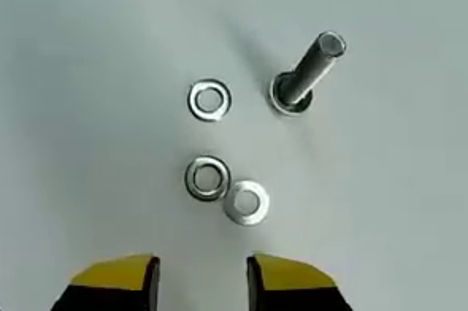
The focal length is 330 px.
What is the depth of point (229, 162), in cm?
14.5
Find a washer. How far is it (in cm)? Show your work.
Position in the image: (203, 161)
Opposite edges: (184, 178), (229, 178)
Apparent size = 229 - 184 = 45 px
Physical size ≈ 1.9 cm
Depth = focal length · physical size / apparent size = 330 · 1.9 / 45 = 13.9 cm
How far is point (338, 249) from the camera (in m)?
0.133
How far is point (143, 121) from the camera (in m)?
0.150
